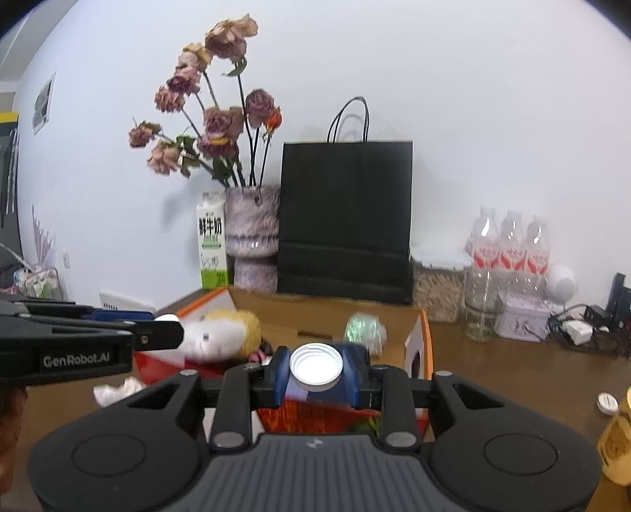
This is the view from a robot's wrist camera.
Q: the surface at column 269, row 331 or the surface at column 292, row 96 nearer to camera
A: The surface at column 269, row 331 sits closer.
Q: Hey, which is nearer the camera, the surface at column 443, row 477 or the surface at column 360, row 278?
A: The nearer one is the surface at column 443, row 477.
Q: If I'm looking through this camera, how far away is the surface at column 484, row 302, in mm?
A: It's 466 millimetres away.
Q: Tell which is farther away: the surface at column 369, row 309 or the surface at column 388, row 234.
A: The surface at column 388, row 234 lies farther out.
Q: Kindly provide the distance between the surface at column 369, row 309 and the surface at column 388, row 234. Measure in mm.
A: Close to 151 millimetres.
